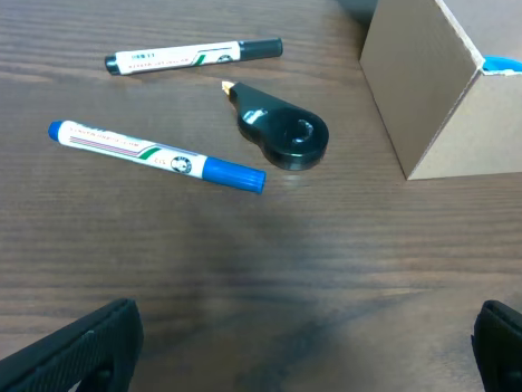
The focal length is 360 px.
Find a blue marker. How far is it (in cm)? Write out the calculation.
Location: (95, 140)
Edges: (49, 128), (263, 182)
Span in the image = √((263 - 49)² + (182 - 128)²) = 221 px
Physical span ≈ 13.9 cm
Distance = focal length · physical span / span in the image = 360 · 13.9 / 221 = 22.6 cm
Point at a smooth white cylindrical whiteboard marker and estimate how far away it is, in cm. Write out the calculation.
Location: (127, 63)
Edges: (105, 64), (281, 48)
Span in the image = √((281 - 105)² + (64 - 48)²) = 177 px
Physical span ≈ 13.9 cm
Distance = focal length · physical span / span in the image = 360 · 13.9 / 177 = 28.3 cm
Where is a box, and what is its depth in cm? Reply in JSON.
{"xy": [476, 122], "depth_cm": 20.9}
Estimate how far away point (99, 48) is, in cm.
29.2
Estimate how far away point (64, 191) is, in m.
0.22
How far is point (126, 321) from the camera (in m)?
0.09
